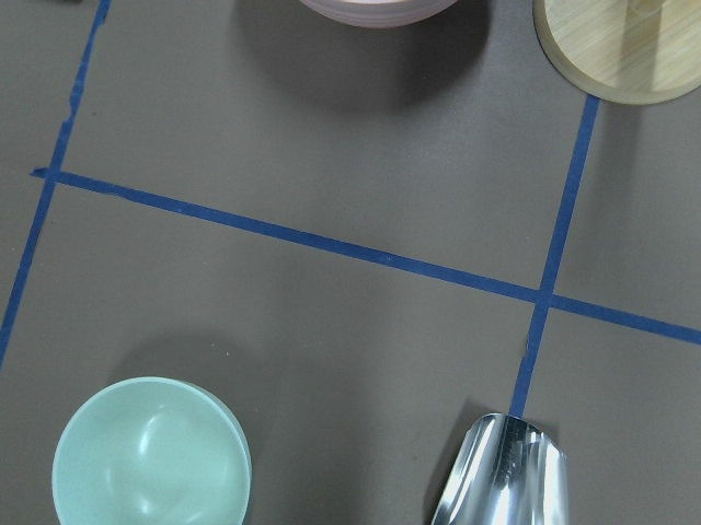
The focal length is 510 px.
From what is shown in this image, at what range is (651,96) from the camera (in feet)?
1.232

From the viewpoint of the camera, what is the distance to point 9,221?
0.414m

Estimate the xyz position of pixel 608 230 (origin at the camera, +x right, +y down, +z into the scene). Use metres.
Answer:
(0.190, -0.023, 0.376)

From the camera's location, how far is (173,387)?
35.4cm

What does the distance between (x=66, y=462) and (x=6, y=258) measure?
0.176 metres

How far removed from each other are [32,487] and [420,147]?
40.6 cm

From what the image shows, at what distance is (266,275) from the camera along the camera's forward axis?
1.292ft

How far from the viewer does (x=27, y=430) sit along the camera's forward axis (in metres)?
0.401

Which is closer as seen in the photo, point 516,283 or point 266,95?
point 516,283

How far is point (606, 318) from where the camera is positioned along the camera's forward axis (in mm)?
371

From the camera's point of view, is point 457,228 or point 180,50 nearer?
point 457,228

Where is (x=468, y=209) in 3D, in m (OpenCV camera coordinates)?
(0.088, -0.039, 0.385)

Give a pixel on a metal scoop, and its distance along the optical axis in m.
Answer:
(504, 480), 0.352 m

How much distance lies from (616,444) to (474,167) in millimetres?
227

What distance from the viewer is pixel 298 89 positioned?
0.402 m

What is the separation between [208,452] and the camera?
0.386 meters

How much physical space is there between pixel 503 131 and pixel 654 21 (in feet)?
0.436
